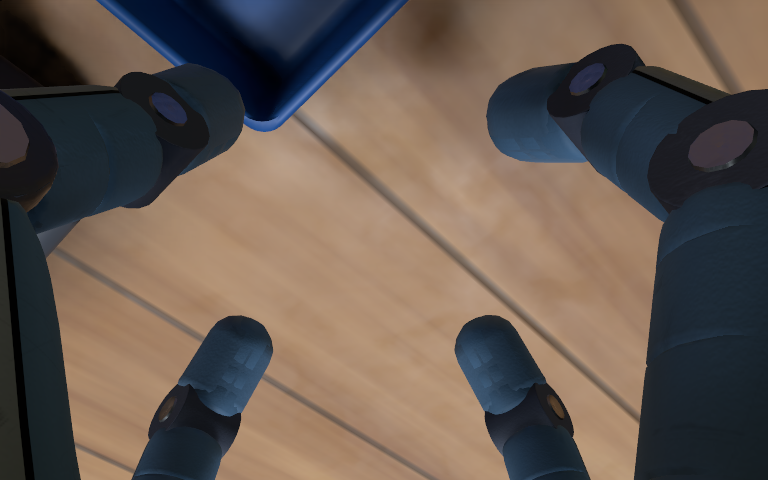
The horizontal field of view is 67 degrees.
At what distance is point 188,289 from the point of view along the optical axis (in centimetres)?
26.0

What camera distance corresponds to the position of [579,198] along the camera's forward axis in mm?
234

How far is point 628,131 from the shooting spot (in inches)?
3.15

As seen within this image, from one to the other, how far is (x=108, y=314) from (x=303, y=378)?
0.322 feet

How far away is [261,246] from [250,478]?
0.581 feet

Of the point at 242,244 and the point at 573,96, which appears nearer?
the point at 573,96

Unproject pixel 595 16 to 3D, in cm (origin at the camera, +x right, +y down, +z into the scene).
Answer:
(7.0, -7.4, 19.2)

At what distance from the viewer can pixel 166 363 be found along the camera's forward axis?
11.33 inches

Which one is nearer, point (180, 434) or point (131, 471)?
point (180, 434)

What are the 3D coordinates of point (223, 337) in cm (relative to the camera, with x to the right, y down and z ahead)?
(-4.1, 2.5, 14.7)

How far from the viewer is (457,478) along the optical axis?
353 mm

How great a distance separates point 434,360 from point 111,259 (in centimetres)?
15.7

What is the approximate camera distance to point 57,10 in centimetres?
18.8

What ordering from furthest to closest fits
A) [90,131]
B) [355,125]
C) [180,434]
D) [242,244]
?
[242,244] → [355,125] → [180,434] → [90,131]

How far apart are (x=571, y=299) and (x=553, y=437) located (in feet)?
0.460

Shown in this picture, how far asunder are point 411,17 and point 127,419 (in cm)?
25.7

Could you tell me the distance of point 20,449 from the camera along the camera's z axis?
4.6 cm

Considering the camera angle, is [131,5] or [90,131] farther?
[131,5]

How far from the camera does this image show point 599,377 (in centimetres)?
30.0

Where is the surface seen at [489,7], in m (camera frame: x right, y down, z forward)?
(0.035, -0.076, 0.190)

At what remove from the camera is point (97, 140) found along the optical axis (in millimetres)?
76

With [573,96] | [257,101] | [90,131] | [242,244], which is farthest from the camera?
[242,244]

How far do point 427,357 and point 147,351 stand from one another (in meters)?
0.138
